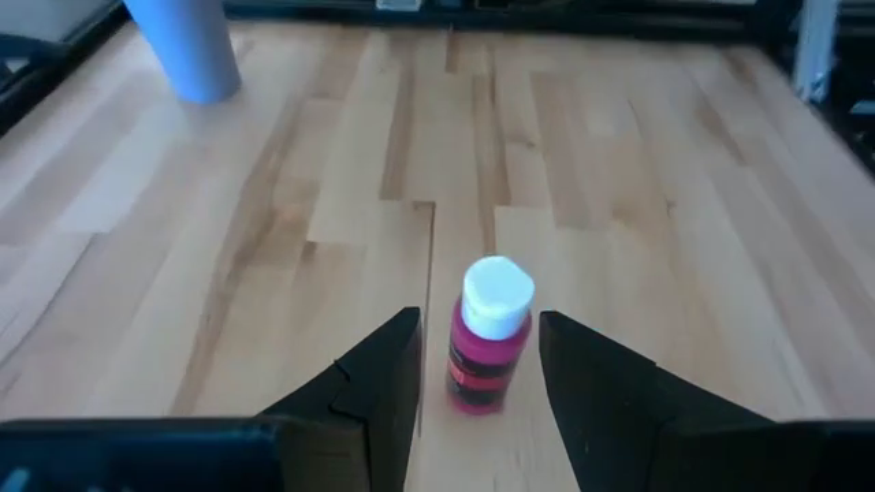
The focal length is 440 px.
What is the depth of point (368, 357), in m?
0.08
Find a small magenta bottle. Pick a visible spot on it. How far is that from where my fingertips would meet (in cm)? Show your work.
Where the fingertips would meet: pixel (482, 327), depth ≈ 11.0 cm
Small magenta bottle: pixel (490, 328), depth ≈ 17.1 cm
Forward = object depth - fingertip depth = 17.1 - 11.0 = 6.1 cm
Right of the fingertips ≈ 0.9 cm
Down from the fingertips ≈ 1.1 cm
Distance = √(forward² + right² + down²) = √(6.1² + 0.9² + 1.1²) = 6.3 cm
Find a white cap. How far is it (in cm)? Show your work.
Pixel: (499, 286)
Opposite edges: (494, 340), (501, 255)
Size in the image = √((501 - 494)² + (340 - 255)²) = 85 px
True size ≈ 3.3 cm
Depth = focal length · true size / size in the image = 440 · 3.3 / 85 = 17.1 cm
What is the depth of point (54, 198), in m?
0.32
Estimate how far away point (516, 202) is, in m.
0.34
